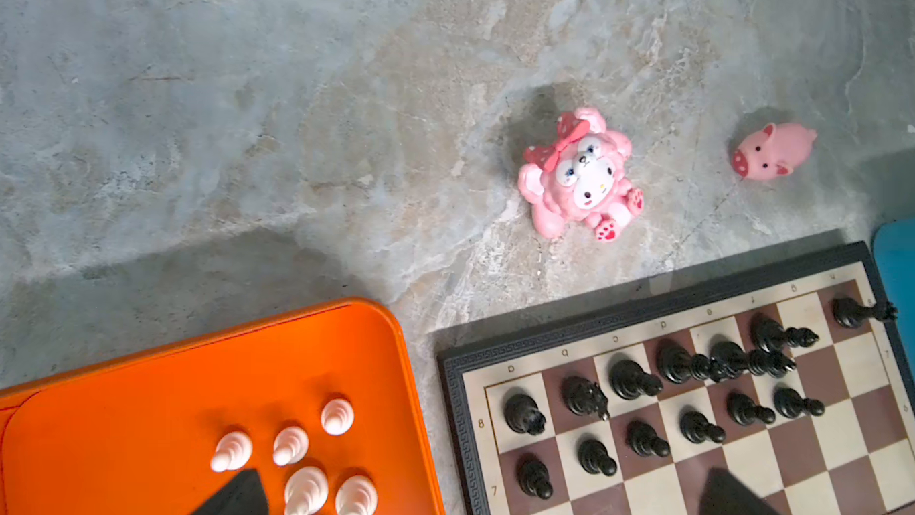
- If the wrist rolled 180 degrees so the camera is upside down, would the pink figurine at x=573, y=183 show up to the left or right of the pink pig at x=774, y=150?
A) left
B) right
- B) right
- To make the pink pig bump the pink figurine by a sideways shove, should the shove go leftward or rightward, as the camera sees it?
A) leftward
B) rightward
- A) leftward
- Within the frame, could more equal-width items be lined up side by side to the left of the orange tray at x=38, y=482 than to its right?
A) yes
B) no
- B) no
